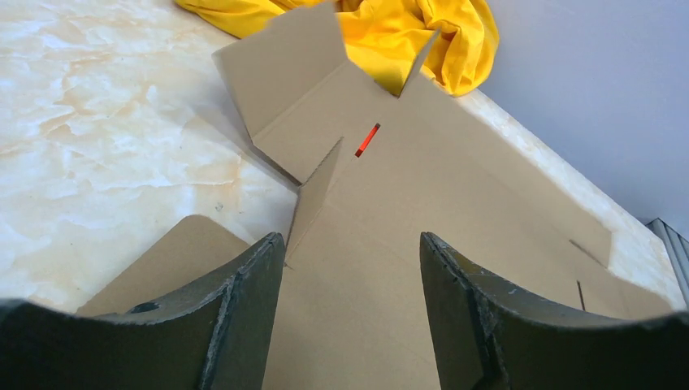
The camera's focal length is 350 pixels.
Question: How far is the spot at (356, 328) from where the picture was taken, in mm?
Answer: approx. 198mm

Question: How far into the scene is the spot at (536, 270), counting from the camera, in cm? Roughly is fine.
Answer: approx. 32cm

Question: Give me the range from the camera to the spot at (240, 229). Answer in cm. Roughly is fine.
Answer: approx. 21cm

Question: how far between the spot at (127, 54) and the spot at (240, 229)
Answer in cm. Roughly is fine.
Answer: approx. 16cm

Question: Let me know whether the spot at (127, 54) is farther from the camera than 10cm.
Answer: yes

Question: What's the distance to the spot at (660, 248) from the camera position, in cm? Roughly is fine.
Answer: approx. 55cm

